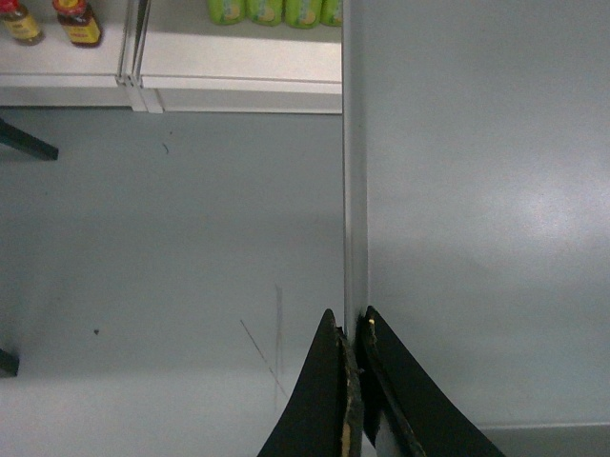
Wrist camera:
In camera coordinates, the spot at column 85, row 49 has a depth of 940 mm.
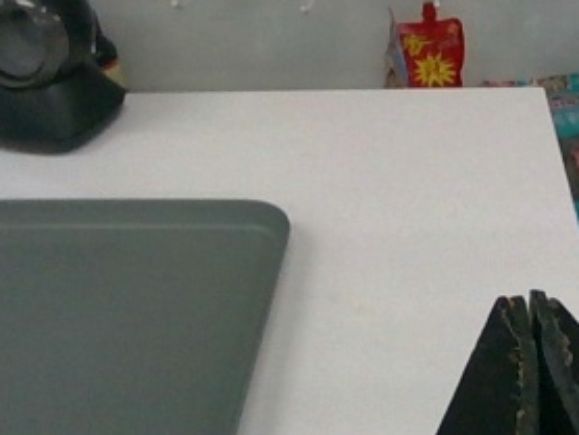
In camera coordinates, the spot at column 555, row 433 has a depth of 83 mm.
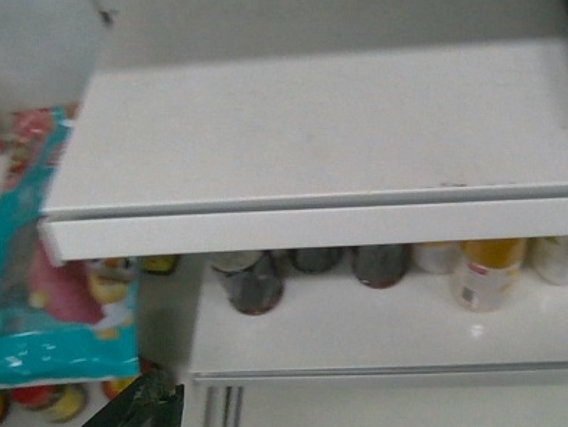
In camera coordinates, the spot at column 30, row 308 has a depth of 572 mm.
